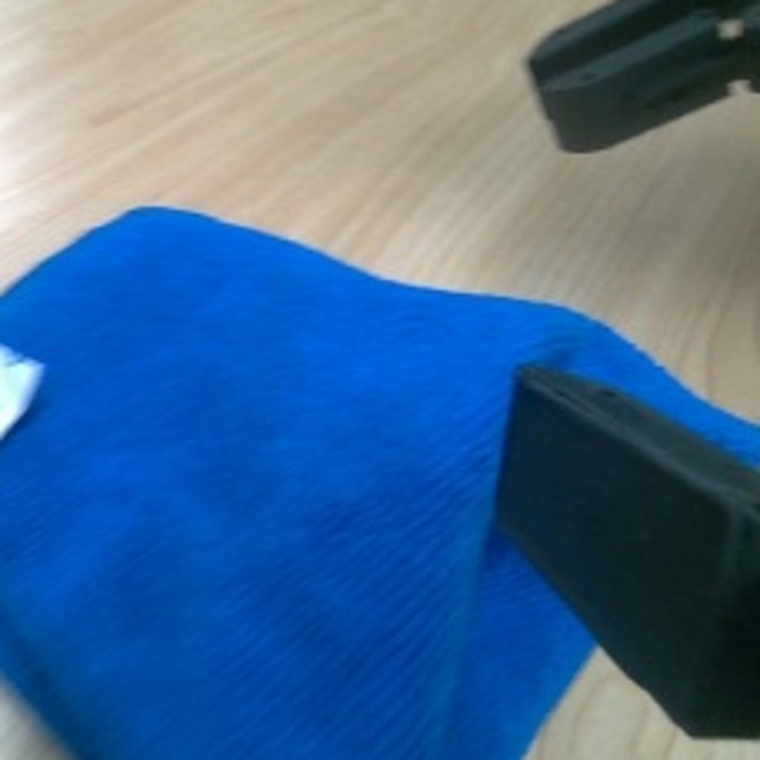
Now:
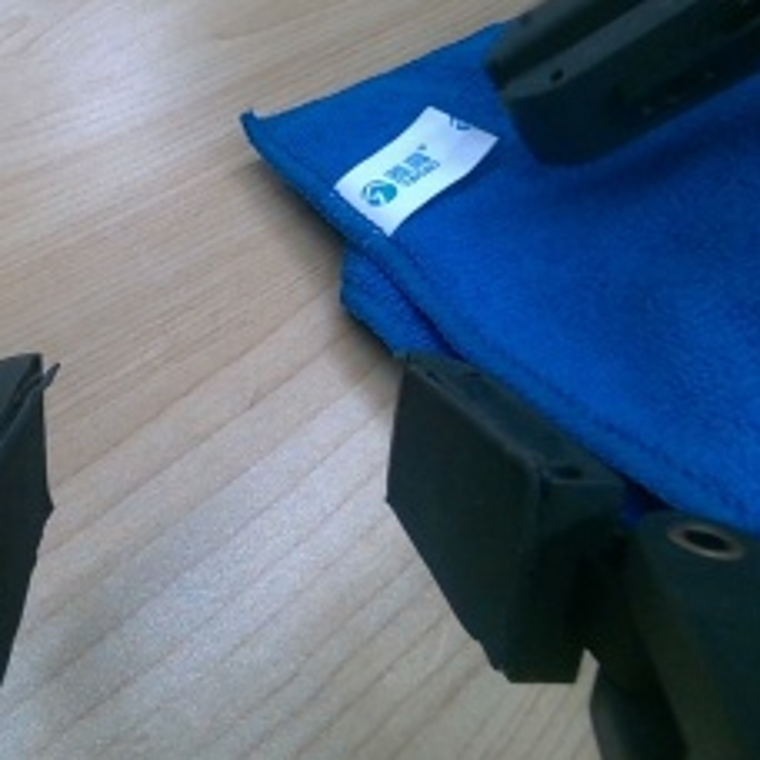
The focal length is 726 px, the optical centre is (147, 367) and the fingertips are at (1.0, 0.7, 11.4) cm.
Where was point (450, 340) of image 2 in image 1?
[10, 620]
